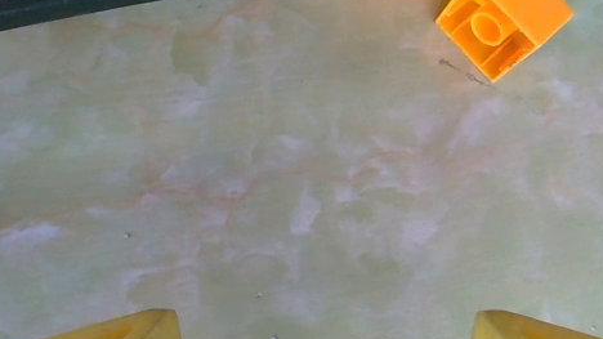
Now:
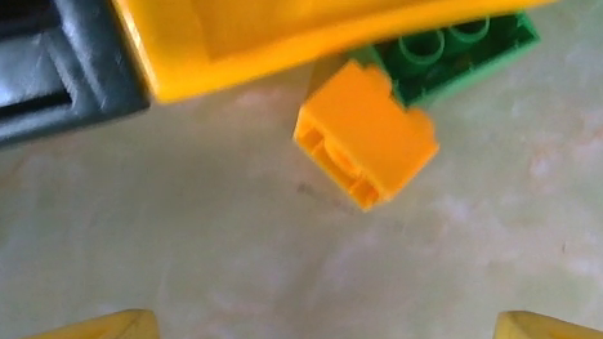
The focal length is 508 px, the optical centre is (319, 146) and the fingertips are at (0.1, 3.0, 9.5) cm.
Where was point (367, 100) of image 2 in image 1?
out of view
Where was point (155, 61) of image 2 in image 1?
out of view
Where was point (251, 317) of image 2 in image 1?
[405, 156]
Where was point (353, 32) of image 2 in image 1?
out of view
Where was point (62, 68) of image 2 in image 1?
out of view
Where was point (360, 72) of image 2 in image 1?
out of view
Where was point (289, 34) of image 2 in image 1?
out of view
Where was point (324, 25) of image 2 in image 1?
out of view
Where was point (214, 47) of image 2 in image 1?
out of view
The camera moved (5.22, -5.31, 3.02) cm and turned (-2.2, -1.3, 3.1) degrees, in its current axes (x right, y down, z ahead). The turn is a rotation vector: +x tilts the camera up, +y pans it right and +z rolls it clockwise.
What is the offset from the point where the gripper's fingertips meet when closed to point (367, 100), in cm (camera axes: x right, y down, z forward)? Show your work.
In image 1: out of view, so can't triangulate
Depth ≈ 12.7 cm
Right of the camera = (x - centre x) * depth / focal length = (367 - 319) * 12.7 / 508 = 1.2 cm
Down from the camera = (y - centre y) * depth / focal length = (100 - 146) * 12.7 / 508 = -1.1 cm
From the fingertips = (right, down, depth) - fingertips = (1.2, -1.1, 12.7) - (0.1, 3.0, 9.5) = (1.1, -4.1, 3.2) cm
Would closing now pinch that exact spot? no
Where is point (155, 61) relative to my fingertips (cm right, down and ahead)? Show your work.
In image 1: out of view, so can't triangulate
Depth ≈ 11.3 cm
Right of the camera = (x - centre x) * depth / focal length = (155 - 319) * 11.3 / 508 = -3.6 cm
Down from the camera = (y - centre y) * depth / focal length = (61 - 146) * 11.3 / 508 = -1.9 cm
From the fingertips = (right, down, depth) - fingertips = (-3.6, -1.9, 11.3) - (0.1, 3.0, 9.5) = (-3.7, -4.9, 1.8) cm
Would closing now pinch that exact spot? no
